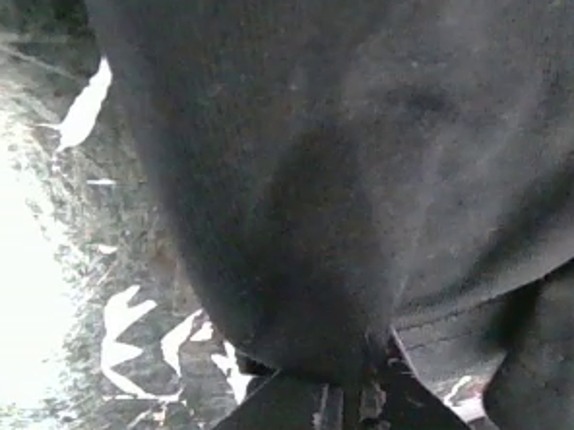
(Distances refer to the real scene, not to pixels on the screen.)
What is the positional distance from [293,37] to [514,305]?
3.72 inches

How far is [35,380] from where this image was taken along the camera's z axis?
137 millimetres

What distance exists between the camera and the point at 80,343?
5.23 inches

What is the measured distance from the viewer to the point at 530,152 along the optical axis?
0.125 m

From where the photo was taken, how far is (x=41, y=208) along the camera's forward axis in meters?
0.108

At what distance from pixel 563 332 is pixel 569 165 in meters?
0.045

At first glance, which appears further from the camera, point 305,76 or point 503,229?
point 503,229

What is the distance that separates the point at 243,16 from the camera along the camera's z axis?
3.59 inches

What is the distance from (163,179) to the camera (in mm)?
105

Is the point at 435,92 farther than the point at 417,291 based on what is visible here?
No

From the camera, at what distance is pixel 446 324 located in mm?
159

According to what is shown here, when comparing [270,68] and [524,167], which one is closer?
[270,68]

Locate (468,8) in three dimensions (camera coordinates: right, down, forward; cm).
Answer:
(2.4, -2.8, 10.0)

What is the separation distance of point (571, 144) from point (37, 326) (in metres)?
0.094

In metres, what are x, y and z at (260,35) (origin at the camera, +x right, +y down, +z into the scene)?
(-0.003, -0.022, 0.094)

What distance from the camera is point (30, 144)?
99mm

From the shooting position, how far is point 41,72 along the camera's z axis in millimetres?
92

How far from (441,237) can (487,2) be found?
0.149ft

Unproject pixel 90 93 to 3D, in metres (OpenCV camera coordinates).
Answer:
(-0.024, -0.015, 0.096)

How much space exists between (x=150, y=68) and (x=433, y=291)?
0.074 metres
